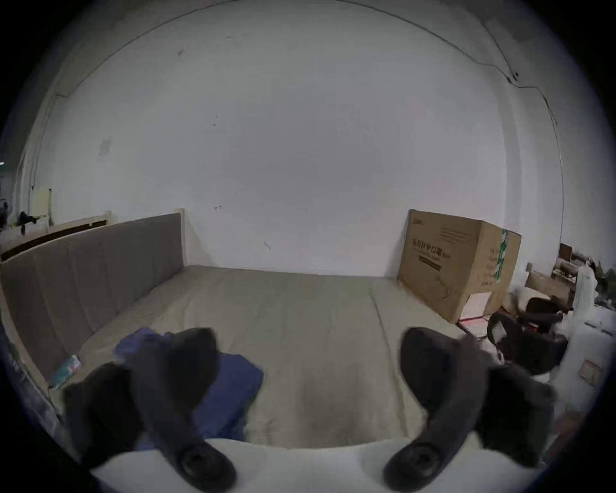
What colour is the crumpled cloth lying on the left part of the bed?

Dark blue

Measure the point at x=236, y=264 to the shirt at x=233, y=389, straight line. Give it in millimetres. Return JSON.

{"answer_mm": 874}

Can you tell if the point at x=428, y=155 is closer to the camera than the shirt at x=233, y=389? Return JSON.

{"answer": false}

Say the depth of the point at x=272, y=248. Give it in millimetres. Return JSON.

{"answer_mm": 1118}

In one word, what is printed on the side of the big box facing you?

Text

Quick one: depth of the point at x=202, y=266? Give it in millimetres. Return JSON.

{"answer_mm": 1088}

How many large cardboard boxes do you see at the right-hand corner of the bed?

Just one

